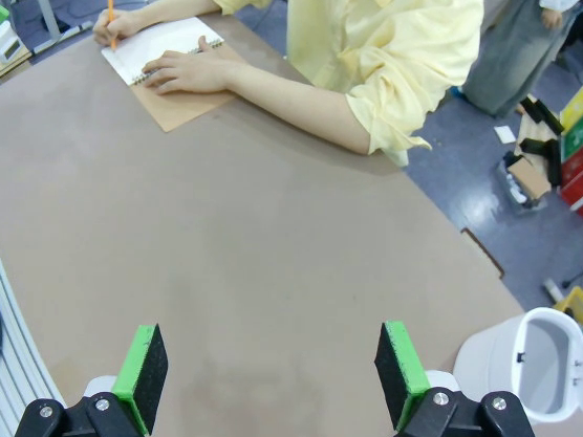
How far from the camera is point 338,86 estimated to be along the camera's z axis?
0.711 metres

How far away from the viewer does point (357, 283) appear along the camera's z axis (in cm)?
50.0

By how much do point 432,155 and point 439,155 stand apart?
4.4cm

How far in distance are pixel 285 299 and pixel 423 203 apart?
266mm

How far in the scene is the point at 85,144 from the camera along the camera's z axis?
0.543m

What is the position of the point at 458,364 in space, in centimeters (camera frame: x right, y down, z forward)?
(22.4, 19.2, 44.9)

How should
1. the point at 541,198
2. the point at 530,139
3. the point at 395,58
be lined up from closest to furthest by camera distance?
the point at 395,58
the point at 541,198
the point at 530,139

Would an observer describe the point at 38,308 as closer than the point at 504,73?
Yes

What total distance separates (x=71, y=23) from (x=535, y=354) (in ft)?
9.361

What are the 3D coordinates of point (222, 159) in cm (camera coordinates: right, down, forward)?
(-10.2, -8.8, 56.0)

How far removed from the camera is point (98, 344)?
41.6cm

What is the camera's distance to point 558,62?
262.3cm

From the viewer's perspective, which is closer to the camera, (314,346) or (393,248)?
(314,346)

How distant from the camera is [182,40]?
0.673 m

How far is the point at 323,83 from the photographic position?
0.743 meters

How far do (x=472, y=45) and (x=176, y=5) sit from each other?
22.56 inches

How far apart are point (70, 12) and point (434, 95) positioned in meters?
2.676

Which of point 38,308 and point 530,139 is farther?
point 530,139

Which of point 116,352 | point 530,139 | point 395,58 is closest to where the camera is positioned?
point 116,352

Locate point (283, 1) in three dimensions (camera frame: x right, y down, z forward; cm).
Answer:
(-4.1, -144.1, 224.9)

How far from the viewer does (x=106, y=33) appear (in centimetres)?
60.7

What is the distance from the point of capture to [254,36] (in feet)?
2.309

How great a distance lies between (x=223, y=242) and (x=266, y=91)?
0.247 m
